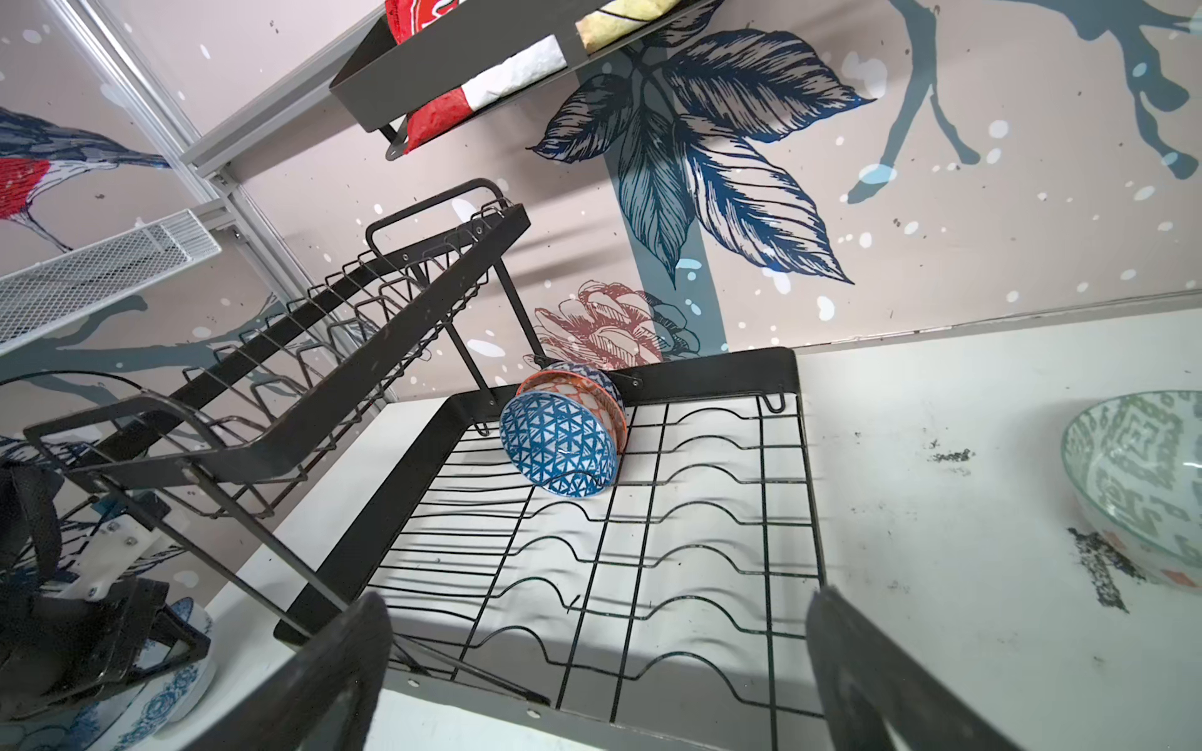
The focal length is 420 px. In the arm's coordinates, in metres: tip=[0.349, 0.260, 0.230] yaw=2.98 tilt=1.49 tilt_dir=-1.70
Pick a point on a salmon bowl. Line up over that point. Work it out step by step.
Salmon bowl: at (571, 383)
Where the gripper would land: below the picture
Gap right in the picture: about -0.057 m
Gap up in the picture: about 0.263 m
Picture right, in the arm's axes = (cos(yaw), sin(yaw)) = (cos(2.98), sin(2.98)) = (-0.987, 0.161)
Picture up, in the arm's axes = (-sin(yaw), cos(yaw)) = (-0.161, -0.987)
Move = gap right * picture right + gap up * picture up = -0.057 * (-0.987, 0.161) + 0.263 * (-0.161, -0.987) = (0.014, -0.269) m
New position = tip + move = (0.349, 0.260) + (0.014, -0.269) = (0.363, -0.009) m
Distance to move = sqrt(0.014^2 + (-0.269)^2) = 0.269 m
Lined up already (within 0.02 m)? 0.269 >= 0.02, so no
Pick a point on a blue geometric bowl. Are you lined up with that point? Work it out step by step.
Blue geometric bowl: at (559, 448)
Where the gripper would land: below the picture
Gap right in the picture: about -0.090 m
Gap up in the picture: about 0.252 m
Picture right, in the arm's axes = (cos(yaw), sin(yaw)) = (cos(2.98), sin(2.98)) = (-0.987, 0.161)
Picture up, in the arm's axes = (-sin(yaw), cos(yaw)) = (-0.161, -0.987)
Move = gap right * picture right + gap up * picture up = -0.090 * (-0.987, 0.161) + 0.252 * (-0.161, -0.987) = (0.048, -0.263) m
New position = tip + move = (0.349, 0.260) + (0.048, -0.263) = (0.397, -0.003) m
Distance to move = sqrt(0.048^2 + (-0.263)^2) = 0.267 m
Lined up (within 0.02 m)? 0.267 >= 0.02, so no
